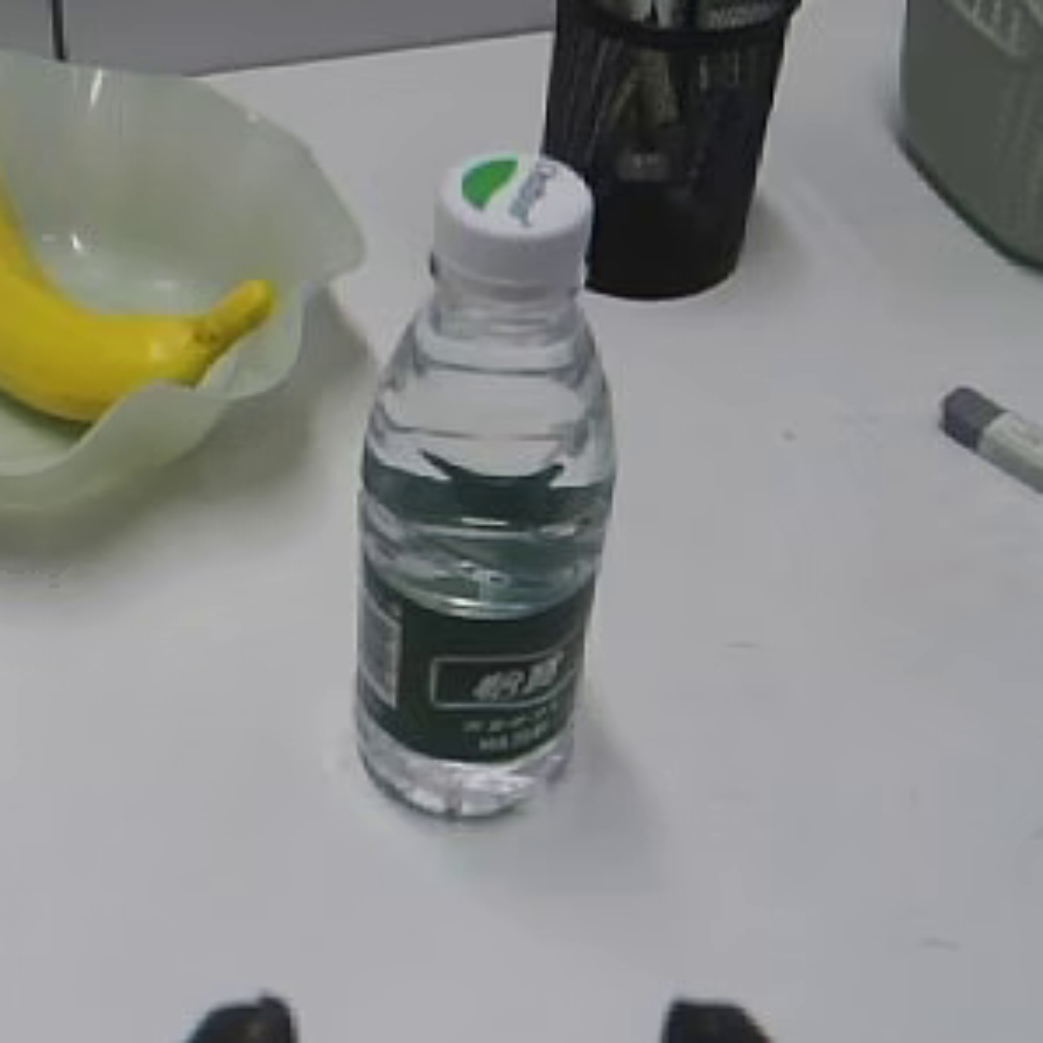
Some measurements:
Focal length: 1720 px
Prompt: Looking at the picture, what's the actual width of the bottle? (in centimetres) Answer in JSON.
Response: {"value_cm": 5.7}

